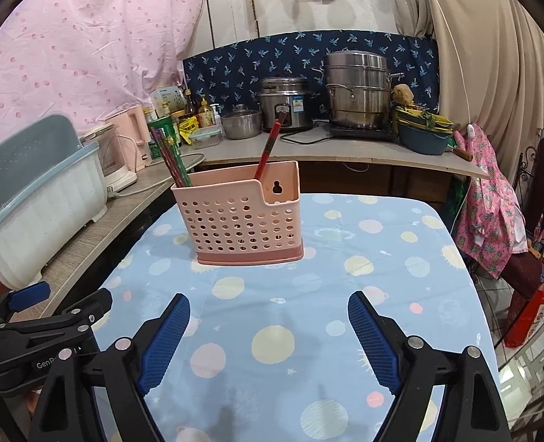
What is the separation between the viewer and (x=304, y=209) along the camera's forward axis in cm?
49.2

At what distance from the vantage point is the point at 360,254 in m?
0.353

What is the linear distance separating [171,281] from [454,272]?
479 mm

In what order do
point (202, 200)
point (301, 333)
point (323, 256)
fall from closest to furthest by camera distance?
point (301, 333) < point (202, 200) < point (323, 256)

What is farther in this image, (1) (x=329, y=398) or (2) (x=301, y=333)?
(2) (x=301, y=333)

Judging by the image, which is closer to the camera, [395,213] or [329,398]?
[329,398]

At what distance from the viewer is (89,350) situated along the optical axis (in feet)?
0.252

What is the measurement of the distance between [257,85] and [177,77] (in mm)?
495

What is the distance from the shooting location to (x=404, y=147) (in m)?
0.758

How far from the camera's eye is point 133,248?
0.446 m

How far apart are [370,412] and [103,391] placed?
336mm

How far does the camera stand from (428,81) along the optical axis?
77.6 cm

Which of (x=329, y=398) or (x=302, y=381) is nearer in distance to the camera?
(x=329, y=398)

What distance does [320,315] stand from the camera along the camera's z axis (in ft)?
0.892

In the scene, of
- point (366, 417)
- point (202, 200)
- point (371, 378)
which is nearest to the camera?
point (366, 417)

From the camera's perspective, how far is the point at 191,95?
1.069 m

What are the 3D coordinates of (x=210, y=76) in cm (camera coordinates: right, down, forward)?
(-35.6, -85.7, 112.3)

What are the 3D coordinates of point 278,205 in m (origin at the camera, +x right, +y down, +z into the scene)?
(0.009, -0.021, 0.313)

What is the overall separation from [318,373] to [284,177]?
27.7cm

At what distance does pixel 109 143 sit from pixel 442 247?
2.996 ft

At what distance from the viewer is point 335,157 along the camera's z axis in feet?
2.237

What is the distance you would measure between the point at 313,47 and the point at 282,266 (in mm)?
1133

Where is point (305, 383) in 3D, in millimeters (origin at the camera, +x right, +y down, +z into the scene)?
(37, 174, 199)
